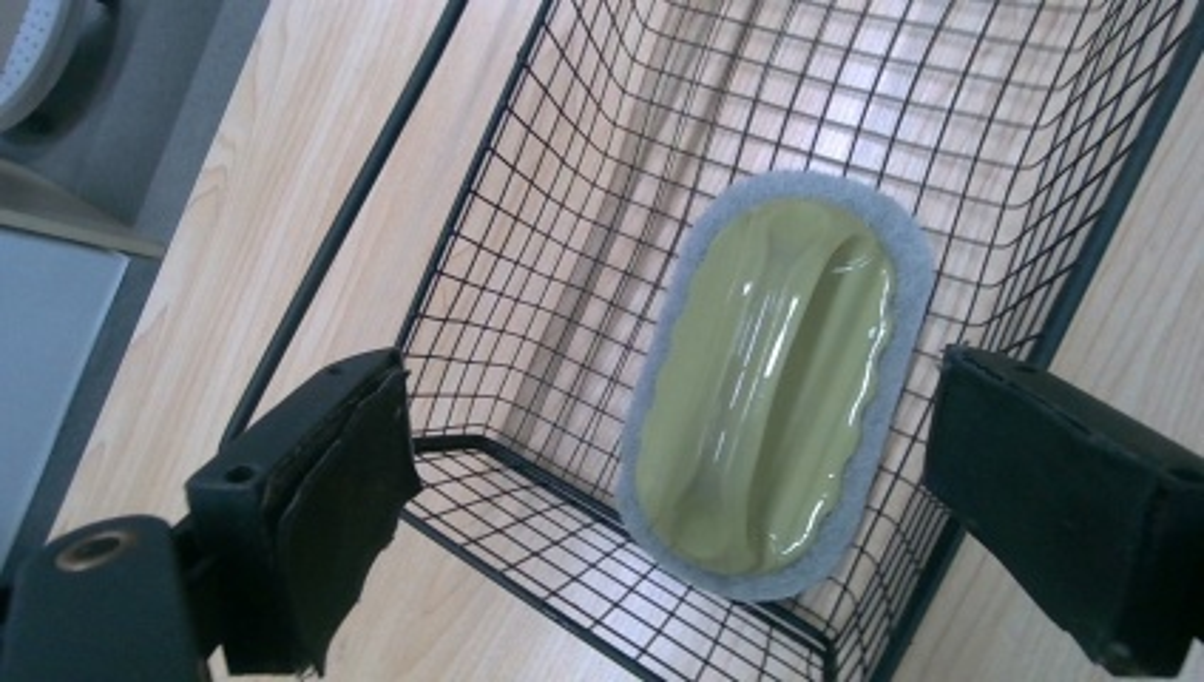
Operator: gripper aperture needed for the sponge?
Robot: 7.5 centimetres wide.
Operator: Along whichever side is longest, how long is the sponge?
Robot: It's 13.2 centimetres long.
Operator: I need to know which of the sponge and the basket is farther from the camera.
Robot: I think the basket.
